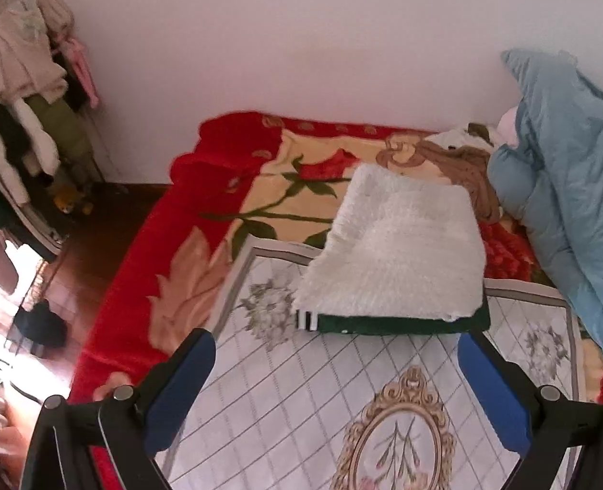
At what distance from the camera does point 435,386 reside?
442 mm

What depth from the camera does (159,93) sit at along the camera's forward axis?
1.05m

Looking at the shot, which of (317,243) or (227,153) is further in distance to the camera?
(227,153)

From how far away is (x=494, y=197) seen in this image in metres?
0.67

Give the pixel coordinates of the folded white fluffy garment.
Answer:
(400, 255)

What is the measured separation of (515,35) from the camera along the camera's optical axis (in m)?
0.52

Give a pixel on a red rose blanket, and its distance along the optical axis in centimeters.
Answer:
(151, 284), 64.8 centimeters

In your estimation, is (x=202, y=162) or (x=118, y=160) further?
(x=118, y=160)

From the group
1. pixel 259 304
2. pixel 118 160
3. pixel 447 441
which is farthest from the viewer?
pixel 118 160

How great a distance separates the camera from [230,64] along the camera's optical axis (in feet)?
2.96

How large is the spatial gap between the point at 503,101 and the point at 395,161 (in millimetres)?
455

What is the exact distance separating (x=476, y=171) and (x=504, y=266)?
31.0 cm

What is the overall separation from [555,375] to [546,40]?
94.3 centimetres

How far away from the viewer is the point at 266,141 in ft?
3.11

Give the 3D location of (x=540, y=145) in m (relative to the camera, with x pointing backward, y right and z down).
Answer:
(-0.528, 0.605, -0.260)

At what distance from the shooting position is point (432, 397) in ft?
1.41

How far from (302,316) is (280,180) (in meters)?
0.45

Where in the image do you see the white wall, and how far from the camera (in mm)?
[309,15], 699 mm

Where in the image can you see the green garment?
(405,324)

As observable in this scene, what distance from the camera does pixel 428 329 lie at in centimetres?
47.1

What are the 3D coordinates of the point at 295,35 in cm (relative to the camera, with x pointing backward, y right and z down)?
(-76.7, -3.9, -67.6)
